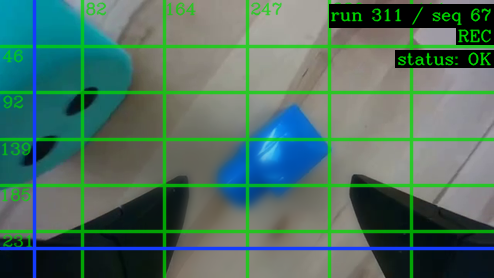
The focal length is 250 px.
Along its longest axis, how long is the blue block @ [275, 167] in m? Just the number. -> 0.059
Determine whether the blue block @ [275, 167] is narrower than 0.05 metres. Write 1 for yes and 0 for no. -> 1
